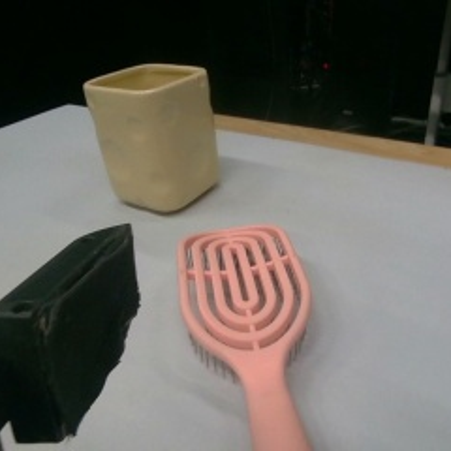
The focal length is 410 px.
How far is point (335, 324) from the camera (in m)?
0.25
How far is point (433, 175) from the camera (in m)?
0.40
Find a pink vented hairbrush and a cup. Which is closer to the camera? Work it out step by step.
Pink vented hairbrush: pixel (245, 294), depth ~ 23.2 cm
Cup: pixel (149, 106), depth ~ 30.5 cm
Depths: 23.2 < 30.5
Answer: pink vented hairbrush
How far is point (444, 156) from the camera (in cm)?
47.3
